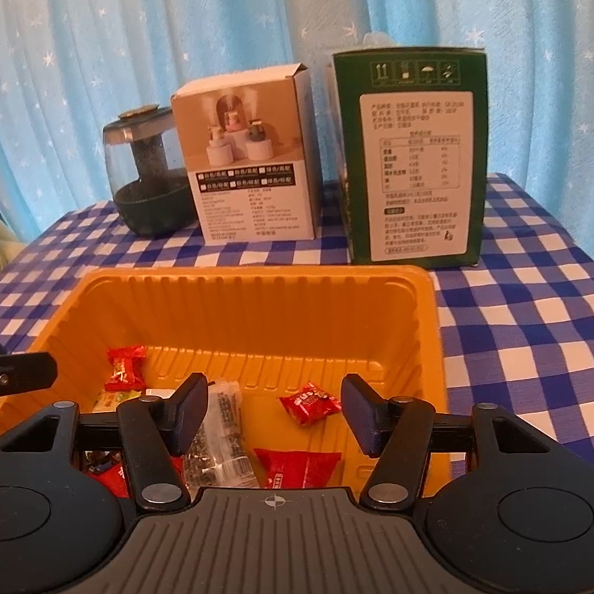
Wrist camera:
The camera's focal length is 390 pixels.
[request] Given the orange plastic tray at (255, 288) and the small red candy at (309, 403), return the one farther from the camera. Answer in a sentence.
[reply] Of the orange plastic tray at (255, 288) and the small red candy at (309, 403), the more distant from the viewpoint is the orange plastic tray.
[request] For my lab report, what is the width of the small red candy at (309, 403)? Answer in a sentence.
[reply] To fit around the small red candy at (309, 403), the fingers should spread 1.1 inches.
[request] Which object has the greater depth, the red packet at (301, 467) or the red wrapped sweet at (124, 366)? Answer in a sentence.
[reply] Between the red packet at (301, 467) and the red wrapped sweet at (124, 366), the greater distance from the camera belongs to the red wrapped sweet.
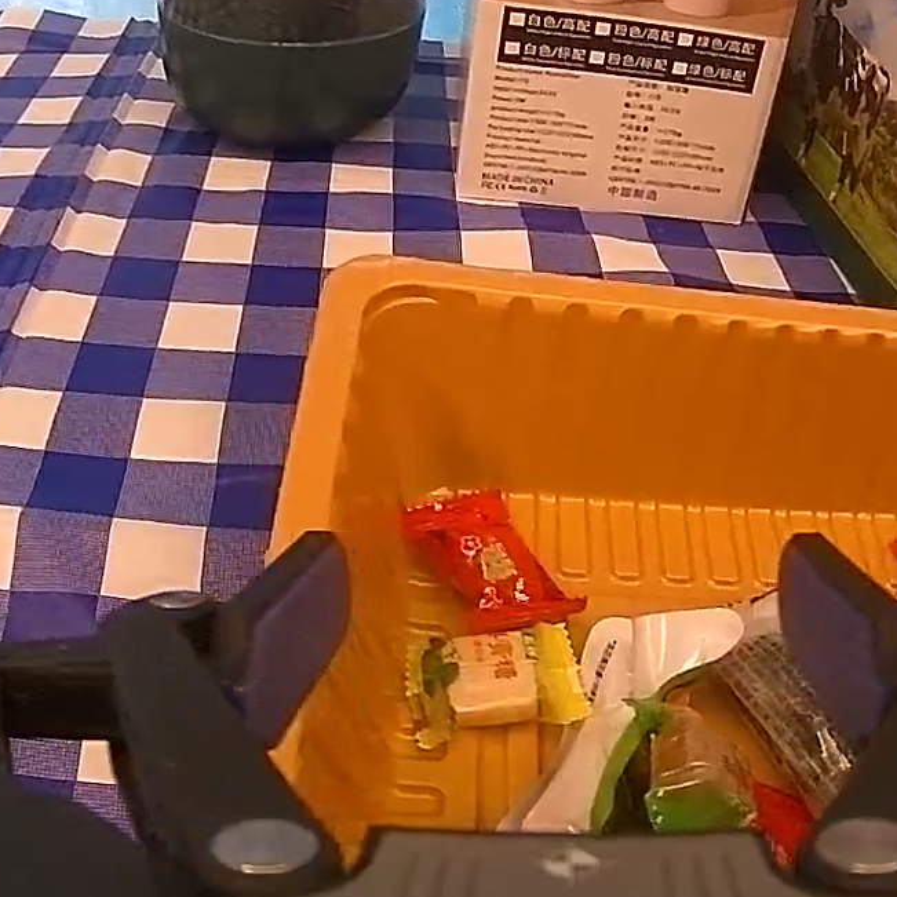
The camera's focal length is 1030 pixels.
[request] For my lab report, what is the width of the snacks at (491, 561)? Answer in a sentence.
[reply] To fit around the snacks at (491, 561), the fingers should spread 0.9 inches.
